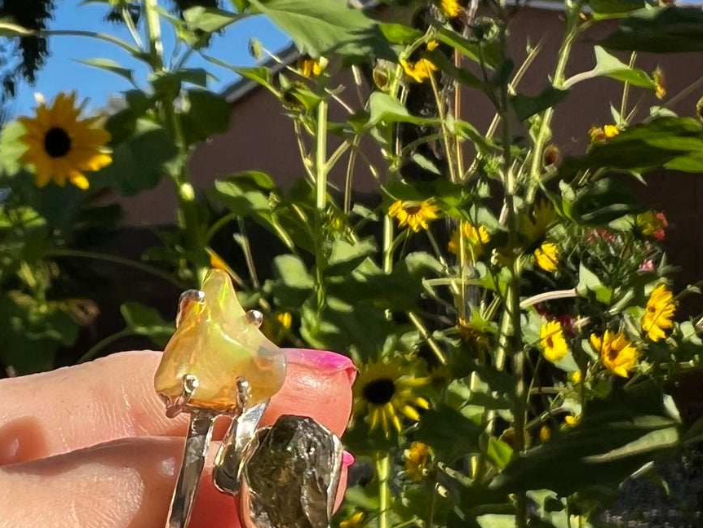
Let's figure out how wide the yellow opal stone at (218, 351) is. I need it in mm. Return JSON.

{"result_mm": 11}

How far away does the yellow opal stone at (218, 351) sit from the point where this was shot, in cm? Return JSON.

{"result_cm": 15.2}

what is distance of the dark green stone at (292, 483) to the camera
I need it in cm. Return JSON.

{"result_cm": 15.4}

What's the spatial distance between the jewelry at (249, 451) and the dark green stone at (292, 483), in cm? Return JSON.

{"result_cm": 0.6}

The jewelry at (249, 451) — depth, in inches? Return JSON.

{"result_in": 6.2}

